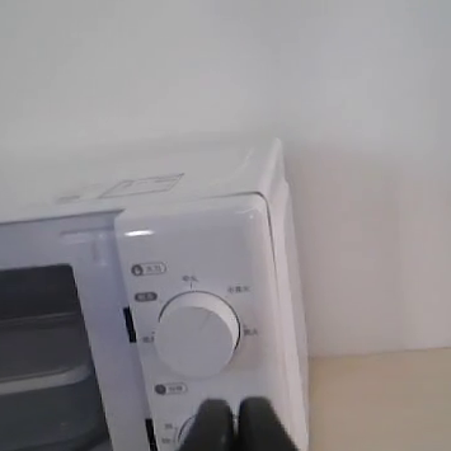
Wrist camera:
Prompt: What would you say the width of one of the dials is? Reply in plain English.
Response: Approximately 44 mm.

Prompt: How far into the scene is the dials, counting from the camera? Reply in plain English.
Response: Maybe 335 mm.

